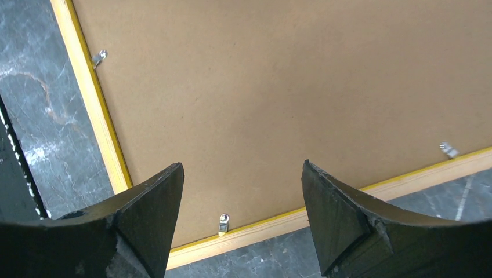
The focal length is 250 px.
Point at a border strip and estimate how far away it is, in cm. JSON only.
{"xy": [77, 49], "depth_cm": 23.8}
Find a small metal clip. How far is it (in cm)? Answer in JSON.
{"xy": [448, 150], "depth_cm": 22.7}
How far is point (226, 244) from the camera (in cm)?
23.6
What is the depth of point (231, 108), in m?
0.239
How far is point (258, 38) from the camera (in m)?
0.237
